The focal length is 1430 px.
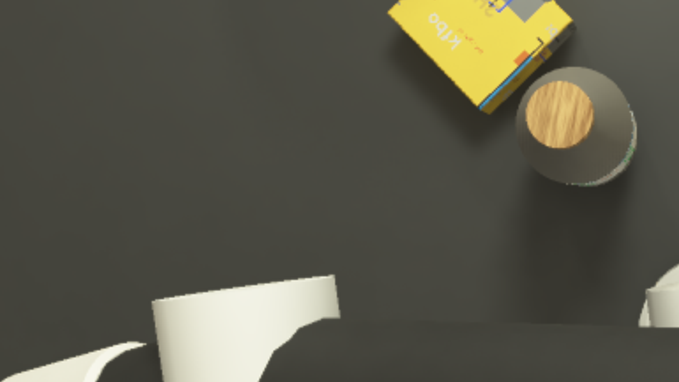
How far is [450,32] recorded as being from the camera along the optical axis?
2.742 ft

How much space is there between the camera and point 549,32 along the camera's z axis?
2.698ft

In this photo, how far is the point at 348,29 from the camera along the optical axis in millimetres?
898

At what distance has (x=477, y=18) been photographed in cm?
83.2

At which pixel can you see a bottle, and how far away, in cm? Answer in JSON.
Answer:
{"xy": [577, 127], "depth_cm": 63.6}

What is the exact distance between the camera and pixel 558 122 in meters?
0.638

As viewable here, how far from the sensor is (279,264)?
907mm

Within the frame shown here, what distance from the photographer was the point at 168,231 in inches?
36.36

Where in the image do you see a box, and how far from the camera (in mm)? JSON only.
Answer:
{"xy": [482, 20], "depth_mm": 831}
